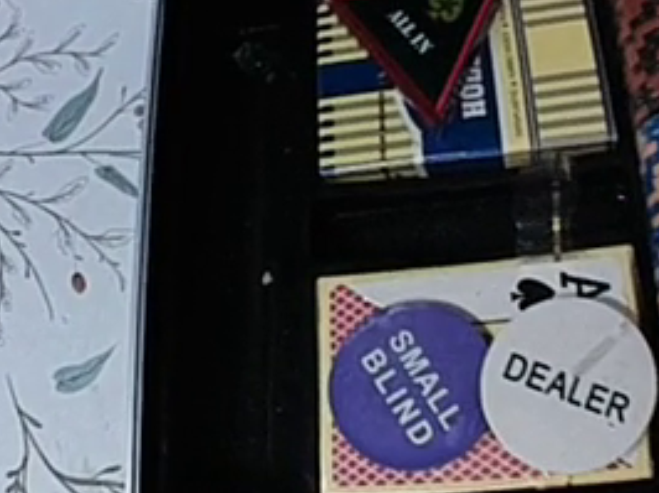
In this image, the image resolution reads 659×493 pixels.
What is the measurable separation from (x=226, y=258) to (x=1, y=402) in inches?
4.04

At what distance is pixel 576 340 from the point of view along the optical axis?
216 mm

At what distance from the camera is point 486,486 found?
0.713 ft

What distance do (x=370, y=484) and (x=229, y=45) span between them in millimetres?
162

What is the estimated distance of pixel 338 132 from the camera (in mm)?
259

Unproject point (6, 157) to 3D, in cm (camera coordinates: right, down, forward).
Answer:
(-13.1, -3.5, 32.3)

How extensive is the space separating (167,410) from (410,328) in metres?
0.076

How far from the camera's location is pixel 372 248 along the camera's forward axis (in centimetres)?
25.1

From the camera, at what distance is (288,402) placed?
0.824 feet

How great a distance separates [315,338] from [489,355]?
2.17 inches

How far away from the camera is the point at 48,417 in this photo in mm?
283

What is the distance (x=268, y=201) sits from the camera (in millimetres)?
281

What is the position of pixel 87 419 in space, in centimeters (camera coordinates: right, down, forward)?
(-8.2, 6.1, 28.0)

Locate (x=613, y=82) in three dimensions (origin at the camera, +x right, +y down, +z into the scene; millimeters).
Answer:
(86, -48, 243)

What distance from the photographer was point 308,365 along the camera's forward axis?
0.819 ft

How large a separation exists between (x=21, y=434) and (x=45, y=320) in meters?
0.043

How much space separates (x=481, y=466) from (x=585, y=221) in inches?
2.93

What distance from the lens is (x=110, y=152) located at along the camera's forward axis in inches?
12.20

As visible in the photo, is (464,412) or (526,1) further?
(526,1)
